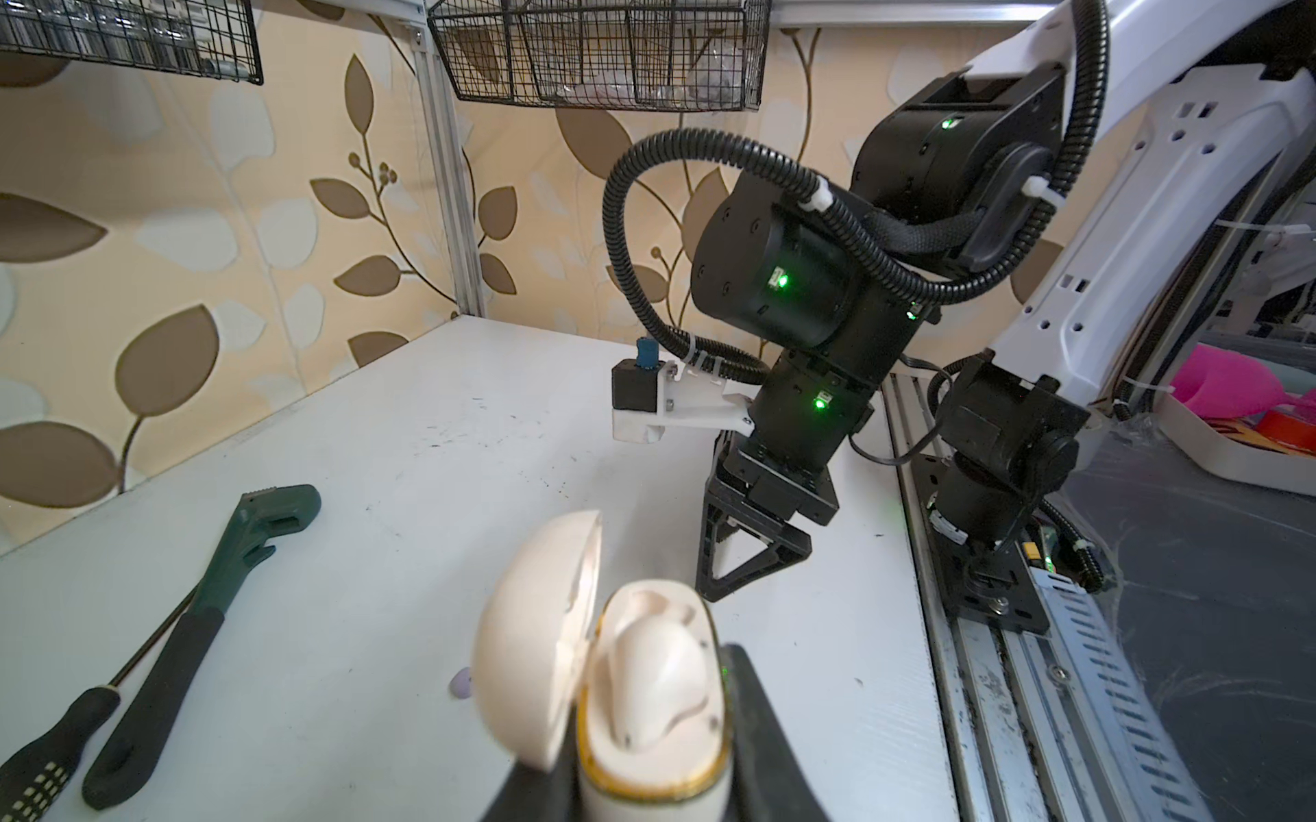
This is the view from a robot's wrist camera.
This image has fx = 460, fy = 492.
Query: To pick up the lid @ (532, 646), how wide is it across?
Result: About 1.8 cm.
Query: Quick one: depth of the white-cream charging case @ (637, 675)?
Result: About 6.3 cm.
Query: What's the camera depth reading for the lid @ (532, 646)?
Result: About 6.8 cm.
